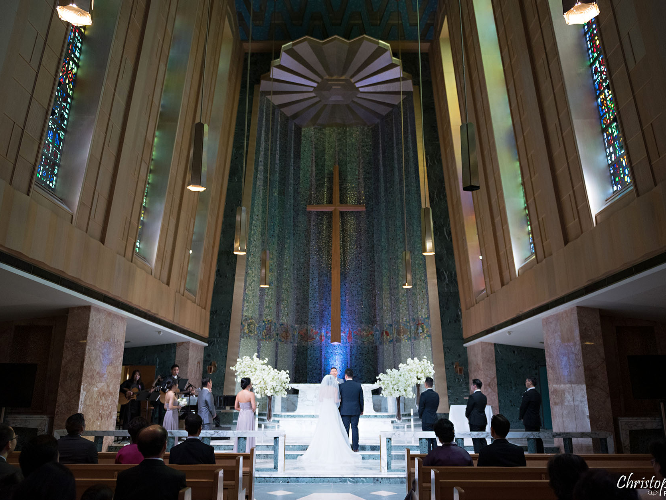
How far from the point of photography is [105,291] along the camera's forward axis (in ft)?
25.0

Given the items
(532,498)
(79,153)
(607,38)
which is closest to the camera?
(532,498)

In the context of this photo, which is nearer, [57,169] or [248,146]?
[57,169]

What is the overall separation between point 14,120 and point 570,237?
663 cm

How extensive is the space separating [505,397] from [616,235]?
6812 mm

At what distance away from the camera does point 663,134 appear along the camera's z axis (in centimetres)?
502

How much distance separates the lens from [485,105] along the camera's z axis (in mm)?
9722

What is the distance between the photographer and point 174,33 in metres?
9.99

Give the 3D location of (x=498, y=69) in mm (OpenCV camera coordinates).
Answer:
(2910, -3181, 9671)

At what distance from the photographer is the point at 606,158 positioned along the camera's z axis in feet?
22.4

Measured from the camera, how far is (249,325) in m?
14.0

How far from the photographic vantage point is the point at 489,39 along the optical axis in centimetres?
979

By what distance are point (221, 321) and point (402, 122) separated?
6662mm

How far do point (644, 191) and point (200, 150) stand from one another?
4381 mm

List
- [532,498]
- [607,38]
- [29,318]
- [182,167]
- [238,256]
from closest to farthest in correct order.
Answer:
[532,498] < [607,38] < [29,318] < [182,167] < [238,256]

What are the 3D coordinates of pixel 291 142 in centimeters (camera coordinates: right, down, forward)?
(-127, -330, 1696)

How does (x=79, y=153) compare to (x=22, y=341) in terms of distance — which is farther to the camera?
(x=22, y=341)

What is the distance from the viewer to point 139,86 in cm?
792

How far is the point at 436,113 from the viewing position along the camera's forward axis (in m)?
13.8

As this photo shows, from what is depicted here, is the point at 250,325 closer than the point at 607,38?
No

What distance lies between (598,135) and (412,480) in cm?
481

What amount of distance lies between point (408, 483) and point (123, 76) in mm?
6309

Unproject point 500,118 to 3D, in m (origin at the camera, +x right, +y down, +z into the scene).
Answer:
(2.93, -2.29, 9.58)
